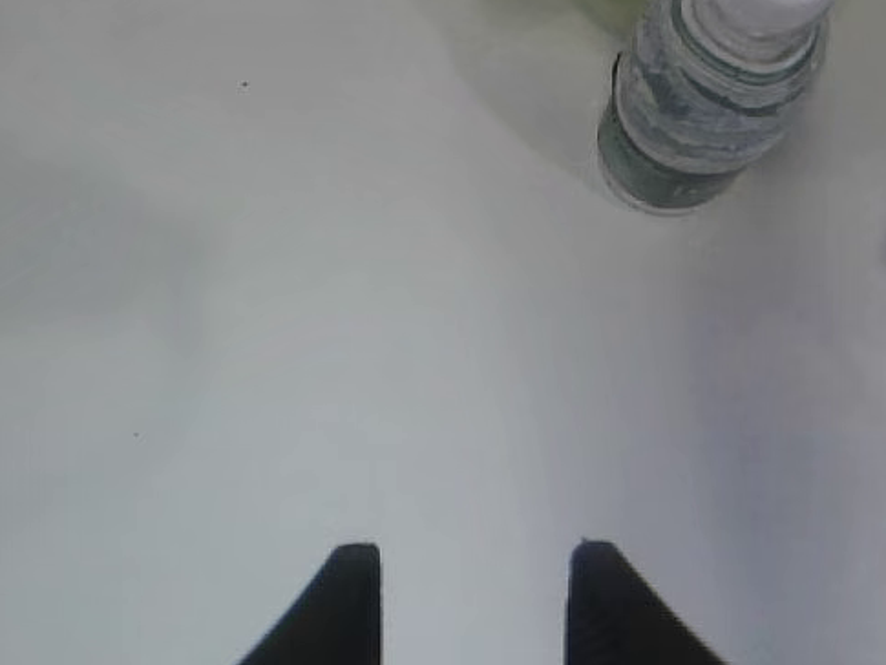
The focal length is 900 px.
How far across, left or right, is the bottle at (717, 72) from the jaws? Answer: About 0.069m right.
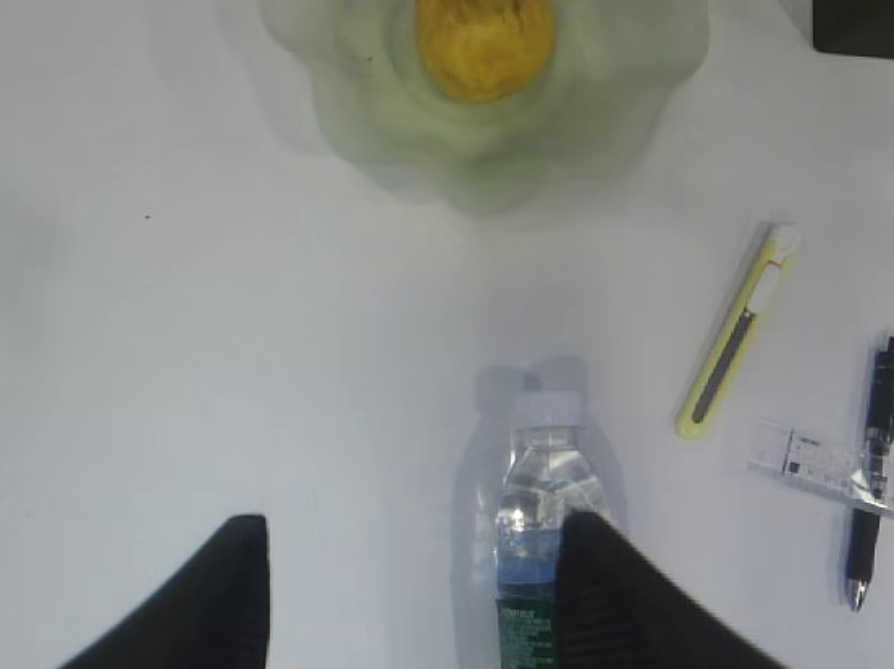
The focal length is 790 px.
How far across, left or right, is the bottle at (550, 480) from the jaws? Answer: About 0.068m right.
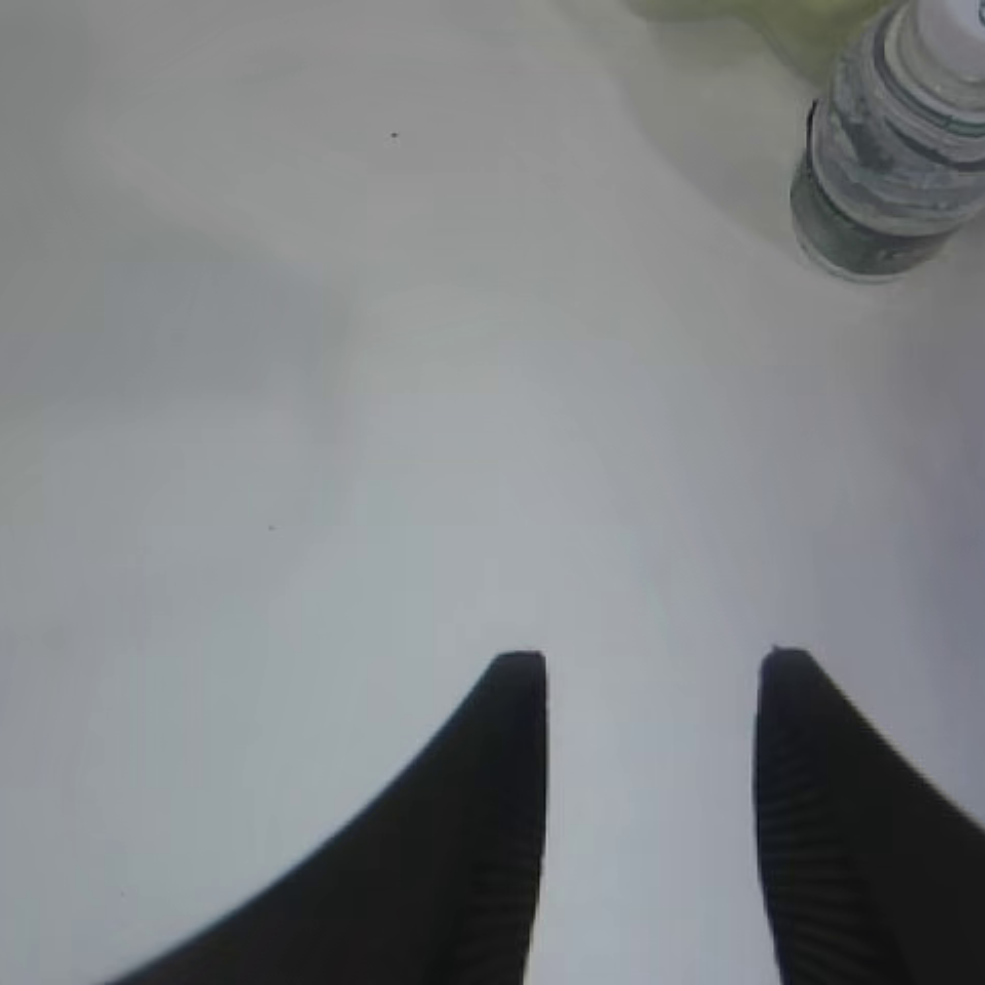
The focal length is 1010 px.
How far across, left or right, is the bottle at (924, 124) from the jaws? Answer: About 0.069m right.
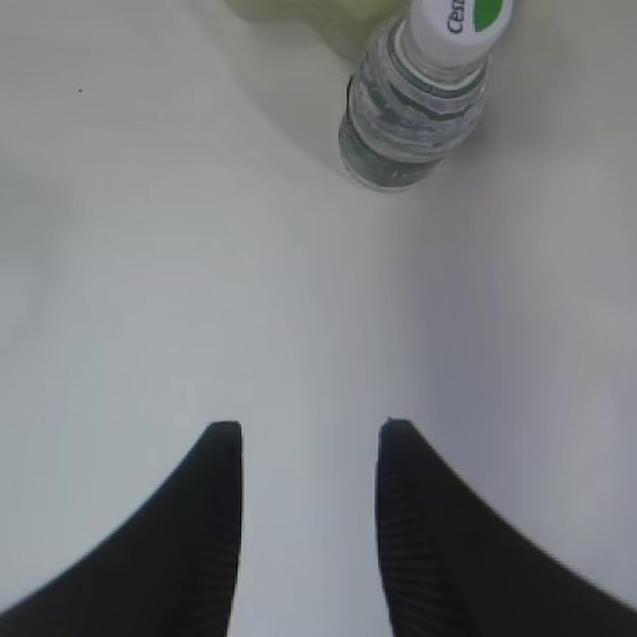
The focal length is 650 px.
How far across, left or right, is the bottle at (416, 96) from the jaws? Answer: About 0.043m right.
